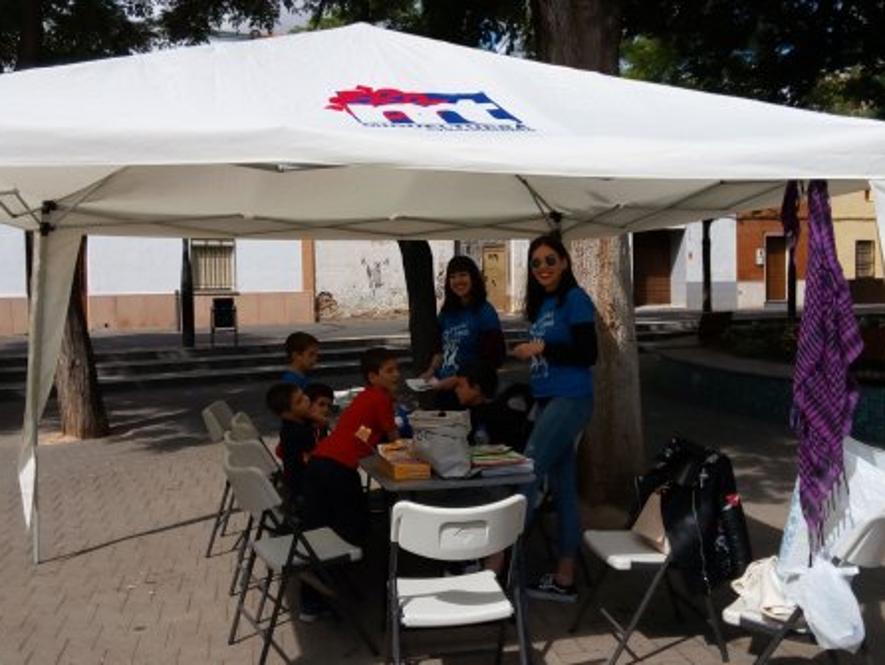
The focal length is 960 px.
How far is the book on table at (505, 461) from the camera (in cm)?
429.3
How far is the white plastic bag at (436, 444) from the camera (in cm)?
413.3
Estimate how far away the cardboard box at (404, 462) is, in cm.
419.9
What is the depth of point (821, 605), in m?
3.387
